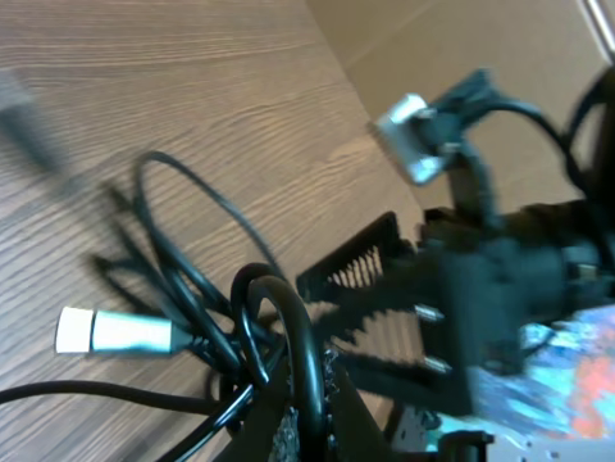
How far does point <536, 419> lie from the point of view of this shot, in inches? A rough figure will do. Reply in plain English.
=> From the lens, point <536, 419> is about 42 inches away.
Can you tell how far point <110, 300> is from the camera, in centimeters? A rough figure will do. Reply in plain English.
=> Point <110, 300> appears at a camera distance of 38 centimeters.
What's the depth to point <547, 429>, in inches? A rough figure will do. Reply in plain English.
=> The z-distance from the camera to point <547, 429> is 42 inches.
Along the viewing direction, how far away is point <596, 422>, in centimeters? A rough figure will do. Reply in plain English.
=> The camera is separated from point <596, 422> by 98 centimeters.
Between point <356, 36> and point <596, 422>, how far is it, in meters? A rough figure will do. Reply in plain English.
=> The distance of point <596, 422> from point <356, 36> is about 1.07 meters.
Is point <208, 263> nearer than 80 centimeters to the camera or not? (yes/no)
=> Yes
